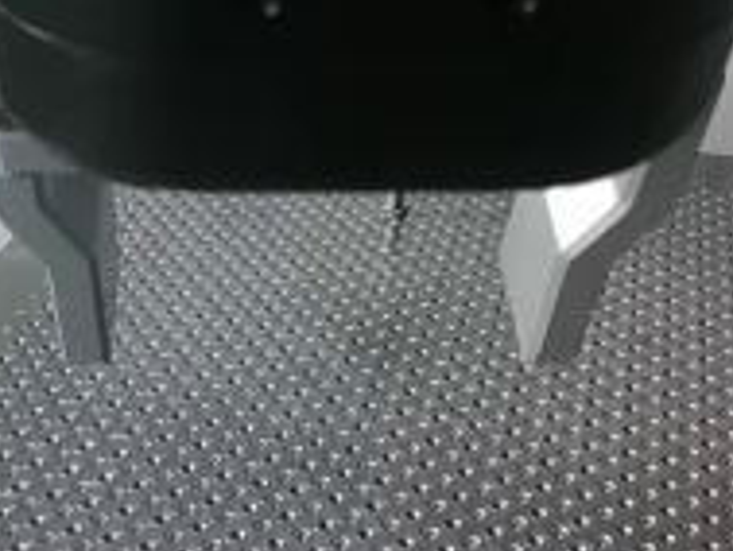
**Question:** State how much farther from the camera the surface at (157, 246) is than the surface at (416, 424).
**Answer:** 14.9 centimetres

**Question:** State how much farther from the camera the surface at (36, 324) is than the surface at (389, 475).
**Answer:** 9.8 centimetres

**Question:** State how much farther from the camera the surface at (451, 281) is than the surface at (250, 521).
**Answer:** 20.4 centimetres

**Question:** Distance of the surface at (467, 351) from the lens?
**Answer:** 72.0 centimetres

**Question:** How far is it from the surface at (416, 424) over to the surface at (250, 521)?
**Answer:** 11.9 centimetres

